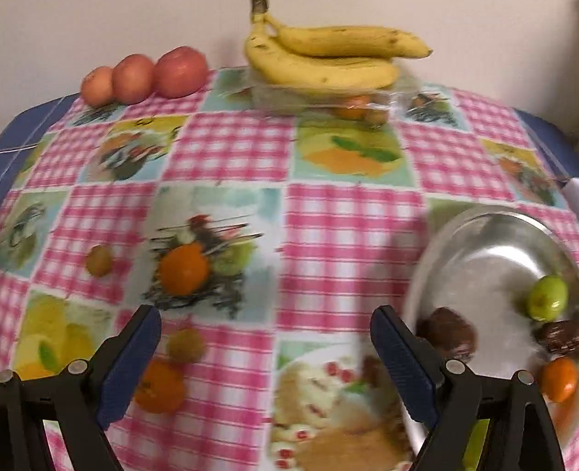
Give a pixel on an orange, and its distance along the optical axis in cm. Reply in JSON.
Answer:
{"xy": [158, 387], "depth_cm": 13.6}

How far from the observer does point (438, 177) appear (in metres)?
0.246

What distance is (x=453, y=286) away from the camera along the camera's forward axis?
194mm

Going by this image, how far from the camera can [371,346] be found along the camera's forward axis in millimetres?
177

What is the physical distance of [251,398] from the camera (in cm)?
16.0

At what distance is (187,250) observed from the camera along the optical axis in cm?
18.4

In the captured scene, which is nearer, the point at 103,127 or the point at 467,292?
the point at 467,292

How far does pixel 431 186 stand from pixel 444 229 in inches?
2.81

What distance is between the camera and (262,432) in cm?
14.8

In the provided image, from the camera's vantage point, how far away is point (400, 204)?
23.0 cm

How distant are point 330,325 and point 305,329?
17mm

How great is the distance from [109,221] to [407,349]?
26.2cm

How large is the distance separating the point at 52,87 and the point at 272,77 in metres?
0.525

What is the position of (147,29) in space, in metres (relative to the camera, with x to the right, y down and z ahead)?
(-0.219, -0.331, 0.321)

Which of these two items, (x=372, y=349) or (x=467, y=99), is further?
(x=467, y=99)

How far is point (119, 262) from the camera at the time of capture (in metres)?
0.209

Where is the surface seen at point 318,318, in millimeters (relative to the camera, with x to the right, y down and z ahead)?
(21, 57, 188)

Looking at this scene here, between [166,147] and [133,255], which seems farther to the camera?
[166,147]
